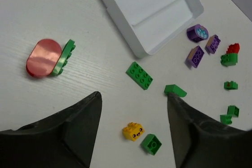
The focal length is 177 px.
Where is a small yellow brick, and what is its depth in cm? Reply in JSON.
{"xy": [133, 131], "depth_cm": 35.0}
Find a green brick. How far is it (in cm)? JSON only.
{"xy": [151, 144], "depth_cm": 38.1}
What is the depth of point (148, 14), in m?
0.438
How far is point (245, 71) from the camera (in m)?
0.700
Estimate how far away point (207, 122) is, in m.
0.082
